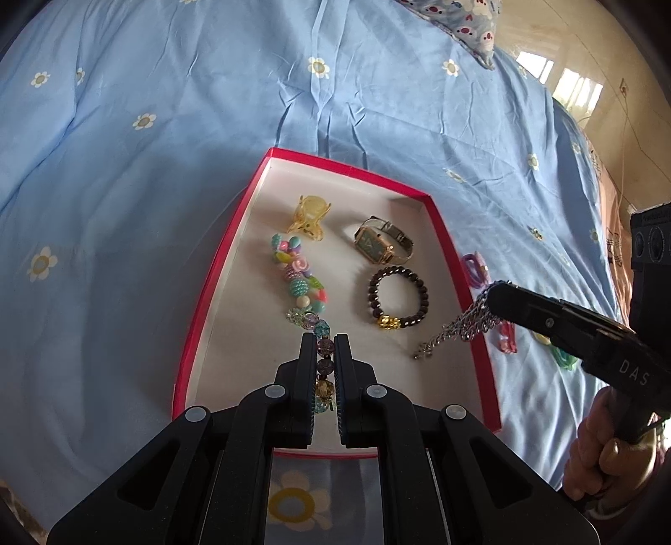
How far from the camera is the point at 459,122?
0.448m

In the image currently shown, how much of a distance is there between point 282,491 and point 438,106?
0.650m

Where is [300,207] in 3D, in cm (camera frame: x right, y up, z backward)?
(-1.9, 5.6, -20.8)

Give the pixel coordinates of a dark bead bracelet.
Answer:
(399,297)

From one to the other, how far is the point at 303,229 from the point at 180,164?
0.204 meters

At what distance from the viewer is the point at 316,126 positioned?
1.324ft

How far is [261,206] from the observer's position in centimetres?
24.1

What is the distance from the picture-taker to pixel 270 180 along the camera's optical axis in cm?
27.1

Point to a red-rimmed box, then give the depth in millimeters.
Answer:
(442, 234), 269 millimeters

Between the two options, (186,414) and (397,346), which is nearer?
(186,414)

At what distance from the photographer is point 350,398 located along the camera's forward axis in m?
0.078

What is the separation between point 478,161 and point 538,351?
0.435m

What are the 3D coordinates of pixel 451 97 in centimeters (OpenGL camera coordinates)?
(28.9, 40.3, -42.9)

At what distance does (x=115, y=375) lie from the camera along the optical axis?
0.402ft

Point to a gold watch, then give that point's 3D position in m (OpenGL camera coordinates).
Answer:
(379, 243), at (0.050, 0.029, -0.225)

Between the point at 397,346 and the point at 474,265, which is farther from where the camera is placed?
the point at 474,265

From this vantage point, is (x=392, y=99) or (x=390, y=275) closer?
(x=390, y=275)

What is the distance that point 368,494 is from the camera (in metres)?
0.114

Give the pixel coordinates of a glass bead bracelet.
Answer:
(323,360)

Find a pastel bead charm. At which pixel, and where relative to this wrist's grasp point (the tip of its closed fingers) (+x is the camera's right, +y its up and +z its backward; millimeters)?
(294,274), offset (-22, 36, -62)

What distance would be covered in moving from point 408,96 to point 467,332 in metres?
0.505

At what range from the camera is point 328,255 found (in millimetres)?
227
